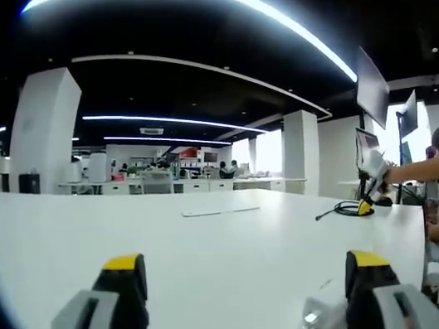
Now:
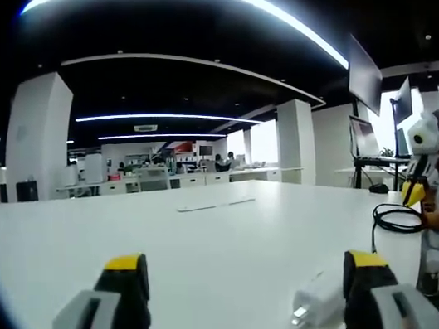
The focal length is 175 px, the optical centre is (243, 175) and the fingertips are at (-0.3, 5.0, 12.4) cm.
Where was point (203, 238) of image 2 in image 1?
[208, 243]
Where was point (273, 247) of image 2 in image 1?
[279, 255]
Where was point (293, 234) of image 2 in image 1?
[299, 243]
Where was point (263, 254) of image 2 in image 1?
[269, 261]
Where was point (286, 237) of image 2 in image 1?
[292, 246]
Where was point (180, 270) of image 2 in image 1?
[184, 275]
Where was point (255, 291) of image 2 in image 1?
[262, 298]
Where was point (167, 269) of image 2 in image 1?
[170, 273]
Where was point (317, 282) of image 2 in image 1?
[326, 289]
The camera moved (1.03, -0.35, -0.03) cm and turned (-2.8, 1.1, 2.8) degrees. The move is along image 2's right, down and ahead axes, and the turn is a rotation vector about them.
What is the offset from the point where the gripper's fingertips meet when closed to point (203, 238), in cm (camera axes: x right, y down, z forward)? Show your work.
In image 1: (208, 243)
Lens distortion: small
Corrected for the turn = (208, 243) rotated by (2.8, -1.1, -2.8) degrees = (208, 235)
Parallax in x = 208 − 203 = 5 px, too small to triangulate
Depth ≈ 32.5 cm
Right of the camera ≈ -7.9 cm
Down from the camera ≈ 12.5 cm
From the fingertips = (right, down, depth) − fingertips = (-7.9, 12.5, 32.5) − (-0.3, 5.0, 12.4) = (-7.6, 7.5, 20.1) cm
Between the fingers? no
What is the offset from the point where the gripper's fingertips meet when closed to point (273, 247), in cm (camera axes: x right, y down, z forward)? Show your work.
In image 1: (279, 255)
Lens distortion: small
Corrected for the turn = (279, 255) rotated by (2.8, -1.1, -2.8) degrees = (278, 243)
Parallax in x = 278 − 273 = 5 px, too small to triangulate
Depth ≈ 27.7 cm
Right of the camera ≈ 5.1 cm
Down from the camera ≈ 12.3 cm
From the fingertips = (right, down, depth) − fingertips = (5.1, 12.3, 27.7) − (-0.3, 5.0, 12.4) = (5.4, 7.3, 15.3) cm
Between the fingers? no
